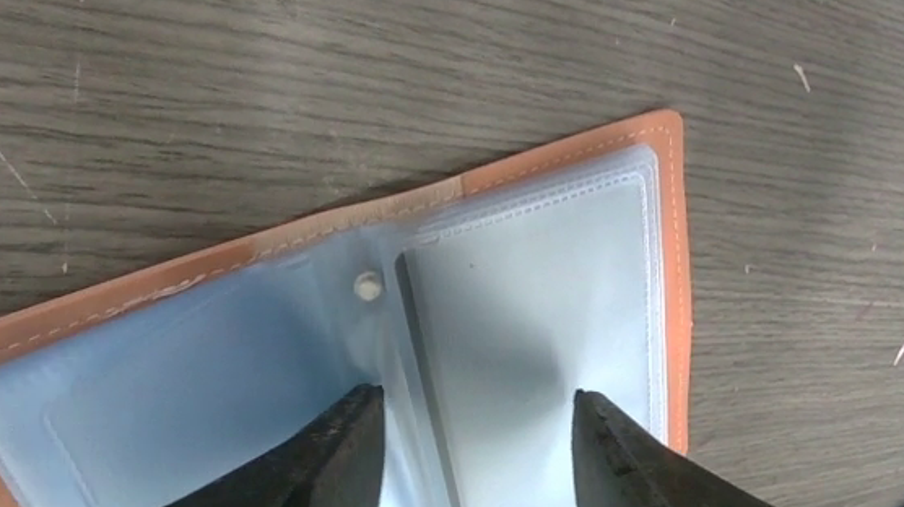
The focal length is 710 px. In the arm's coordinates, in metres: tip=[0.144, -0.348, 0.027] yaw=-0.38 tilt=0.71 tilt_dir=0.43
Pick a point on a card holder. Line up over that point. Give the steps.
Card holder: at (483, 291)
Going straight down, the gripper lands at: (471, 405)
Gap right in the image ≈ 0.003 m
Gap up in the image ≈ 0.025 m
Image right, in the arm's axes = (cos(yaw), sin(yaw)) = (cos(-0.38), sin(-0.38)) = (0.929, -0.371)
Image up, in the arm's axes = (-sin(yaw), cos(yaw)) = (0.371, 0.929)
Move = gap right × image right + gap up × image up = 0.003 × (0.929, -0.371) + 0.025 × (0.371, 0.929) = (0.012, 0.022) m
Target = tip + move = (0.144, -0.348) + (0.012, 0.022) = (0.156, -0.326) m
Length of the move = √(0.012² + 0.022²) = 0.025 m
Lined up already (within 0.02 m)? 0.025 ≥ 0.02, so no
